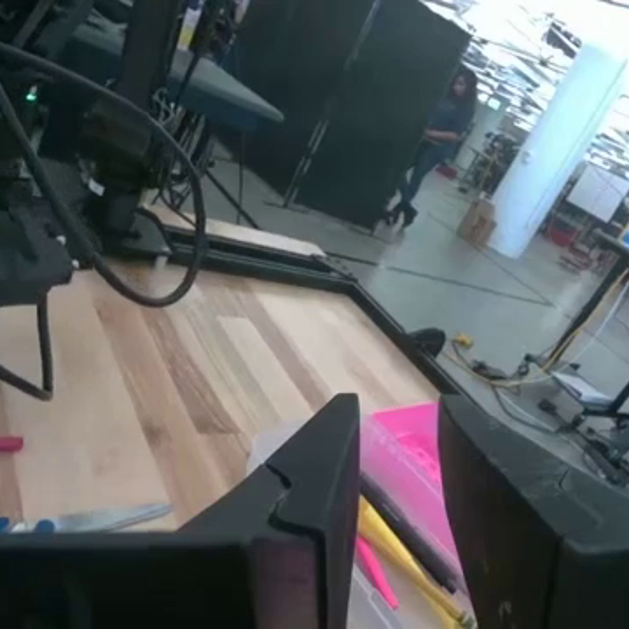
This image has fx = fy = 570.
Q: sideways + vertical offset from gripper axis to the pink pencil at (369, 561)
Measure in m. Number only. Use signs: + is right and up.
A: (0.005, -0.242)
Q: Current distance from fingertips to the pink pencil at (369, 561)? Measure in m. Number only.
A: 0.323
